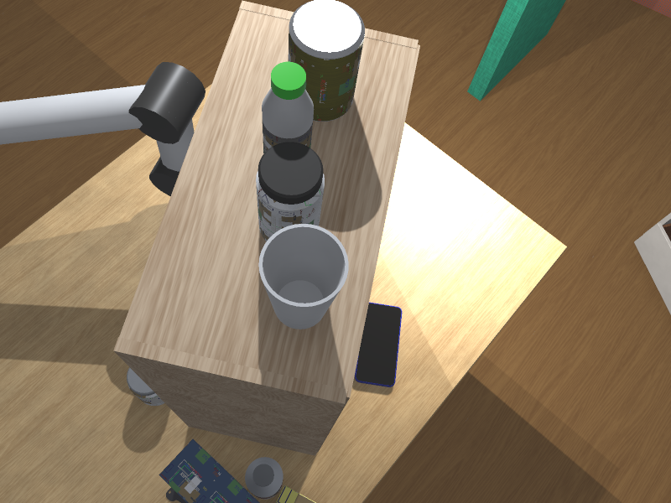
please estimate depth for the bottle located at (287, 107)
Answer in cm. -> 54.0 cm
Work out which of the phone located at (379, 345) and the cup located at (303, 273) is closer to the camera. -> The cup
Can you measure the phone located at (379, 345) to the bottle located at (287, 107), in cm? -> 64.7 cm
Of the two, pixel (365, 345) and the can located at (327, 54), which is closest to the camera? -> The can located at (327, 54)
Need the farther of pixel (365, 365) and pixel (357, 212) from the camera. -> Pixel (365, 365)
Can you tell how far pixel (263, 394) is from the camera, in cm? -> 60.7 cm
